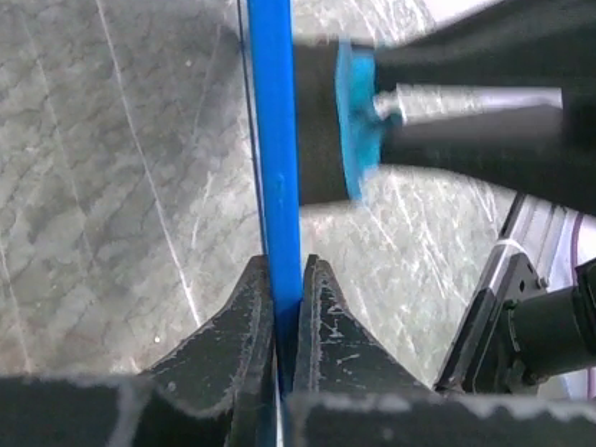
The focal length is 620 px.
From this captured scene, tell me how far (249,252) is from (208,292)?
0.123 ft

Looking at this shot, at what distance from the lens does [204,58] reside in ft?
1.169

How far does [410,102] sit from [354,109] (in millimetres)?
417

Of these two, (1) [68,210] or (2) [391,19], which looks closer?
(1) [68,210]

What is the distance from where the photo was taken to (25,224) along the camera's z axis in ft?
0.800

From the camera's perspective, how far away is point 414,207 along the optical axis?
47.3 cm

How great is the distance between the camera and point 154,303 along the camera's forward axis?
275 mm

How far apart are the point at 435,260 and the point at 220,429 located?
0.437m

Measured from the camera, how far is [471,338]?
1.499 feet

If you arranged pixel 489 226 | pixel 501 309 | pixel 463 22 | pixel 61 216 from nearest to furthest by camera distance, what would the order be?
pixel 463 22
pixel 61 216
pixel 501 309
pixel 489 226

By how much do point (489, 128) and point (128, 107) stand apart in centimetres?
20.4

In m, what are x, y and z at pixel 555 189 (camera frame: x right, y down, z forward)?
(0.057, -0.008, 0.133)

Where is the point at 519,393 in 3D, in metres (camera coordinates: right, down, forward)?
(0.166, 0.127, 0.461)

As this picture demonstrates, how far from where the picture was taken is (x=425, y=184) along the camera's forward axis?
1.636 ft

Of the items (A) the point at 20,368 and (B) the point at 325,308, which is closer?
(B) the point at 325,308

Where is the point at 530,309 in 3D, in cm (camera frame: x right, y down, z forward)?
(18.1, 6.7, 47.6)

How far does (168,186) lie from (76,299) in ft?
0.250

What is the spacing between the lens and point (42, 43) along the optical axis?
0.913ft

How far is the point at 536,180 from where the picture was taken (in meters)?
0.135

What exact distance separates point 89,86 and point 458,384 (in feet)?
0.989

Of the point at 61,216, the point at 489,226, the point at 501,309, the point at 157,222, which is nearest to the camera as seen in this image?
the point at 61,216

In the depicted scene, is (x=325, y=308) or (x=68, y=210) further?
(x=68, y=210)

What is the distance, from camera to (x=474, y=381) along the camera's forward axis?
425mm
